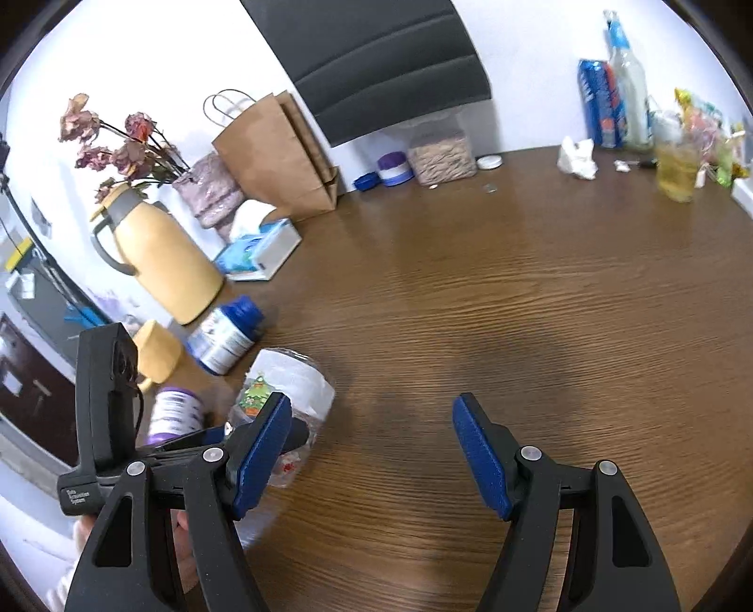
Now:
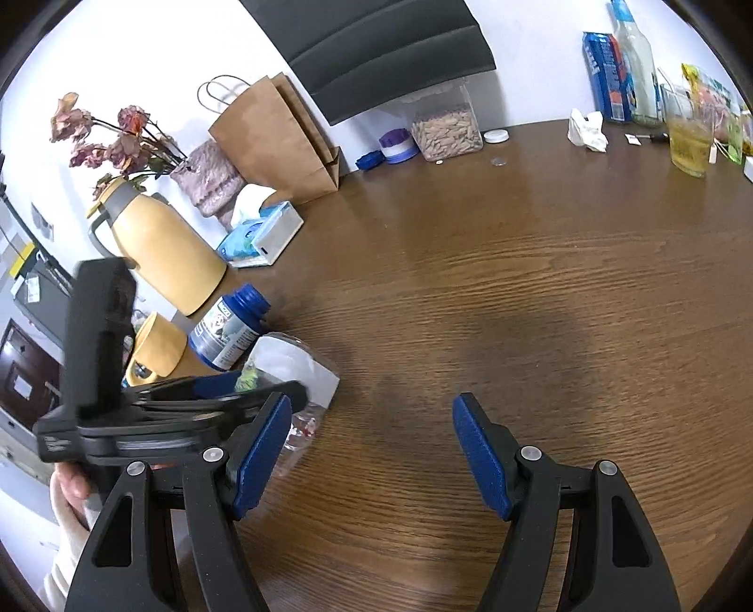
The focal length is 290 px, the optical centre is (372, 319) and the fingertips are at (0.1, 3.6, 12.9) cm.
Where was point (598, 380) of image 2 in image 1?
[573, 396]
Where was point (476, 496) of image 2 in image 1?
[463, 500]
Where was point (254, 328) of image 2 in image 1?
[249, 338]
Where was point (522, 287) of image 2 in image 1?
[505, 311]
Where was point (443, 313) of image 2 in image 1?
[431, 333]
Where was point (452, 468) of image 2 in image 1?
[439, 474]
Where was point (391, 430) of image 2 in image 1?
[381, 439]
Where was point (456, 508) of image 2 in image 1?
[441, 511]
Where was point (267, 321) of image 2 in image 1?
[261, 331]
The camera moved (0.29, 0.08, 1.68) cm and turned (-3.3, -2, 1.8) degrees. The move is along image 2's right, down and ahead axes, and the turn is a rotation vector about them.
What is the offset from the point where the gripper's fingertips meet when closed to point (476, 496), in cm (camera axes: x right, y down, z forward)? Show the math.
Same point in image 1: (463, 500)
Lens distortion: large, but it has little effect on this depth
Corrected for the turn = (463, 500) rotated by (3.3, 2, -1.8) degrees = (476, 477)
Parallax in y = 477 - 496 = -19 px
Pixels from centre = 477 - 319 = 158 px
Depth = (focal length * move down - pixels from centre * move ahead) / parallax = (290 * 0.08 - 158 * 1.68) / (-19) = (23.2 - 265.44) / (-19) = -242.24 / (-19) = 12.7 cm
Right of the camera: about 5.6 cm
Down from the camera: about 9.5 cm
From the fingertips = (right, down, depth) - fingertips = (5.6, 9.5, 12.7) - (0.1, 3.6, 12.9) = (5.5, 5.9, -0.2) cm
Between the fingers? no
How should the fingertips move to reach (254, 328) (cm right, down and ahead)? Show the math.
Same point in image 1: (249, 338)
Lens distortion: too large to triangulate
Depth by eye: about 30.4 cm
Right of the camera: about -13.1 cm
Down from the camera: about 1.1 cm
From the fingertips = (right, down, depth) - fingertips = (-13.1, 1.1, 30.4) - (0.1, 3.6, 12.9) = (-13.2, -2.5, 17.5) cm
Between the fingers? no
